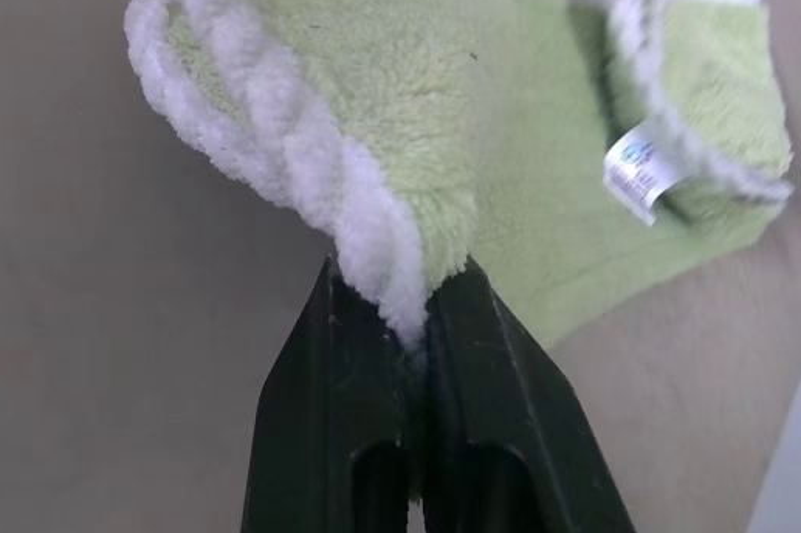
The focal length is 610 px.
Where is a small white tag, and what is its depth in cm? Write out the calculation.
Position in the image: (640, 169)
Edge pixels: (613, 145), (662, 194)
Apparent size = √((662 - 613)² + (194 - 145)²) = 69 px
True size ≈ 2.2 cm
Depth = focal length · true size / apparent size = 610 · 2.2 / 69 = 19.4 cm
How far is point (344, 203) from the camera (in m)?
0.071
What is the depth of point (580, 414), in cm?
6.4
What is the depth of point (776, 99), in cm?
22.0
